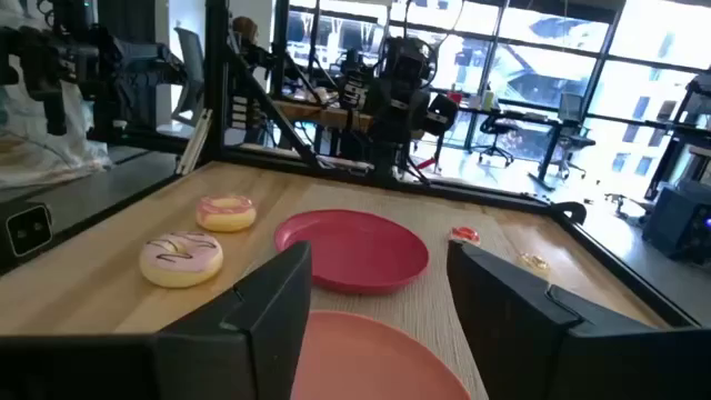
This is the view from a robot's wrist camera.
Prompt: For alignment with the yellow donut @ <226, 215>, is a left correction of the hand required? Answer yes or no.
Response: Yes

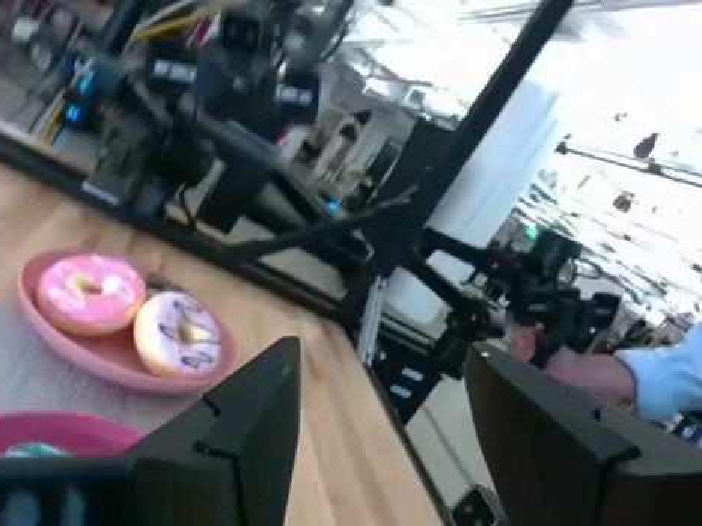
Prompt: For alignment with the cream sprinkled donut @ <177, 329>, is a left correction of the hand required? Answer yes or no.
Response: Yes

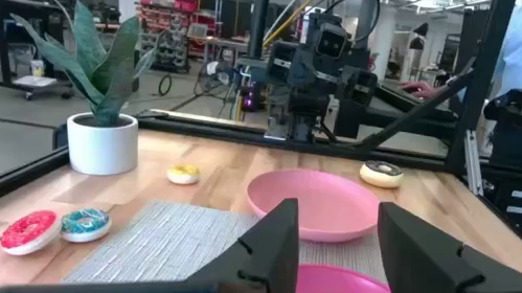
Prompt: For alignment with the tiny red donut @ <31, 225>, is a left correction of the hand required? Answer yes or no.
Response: Yes

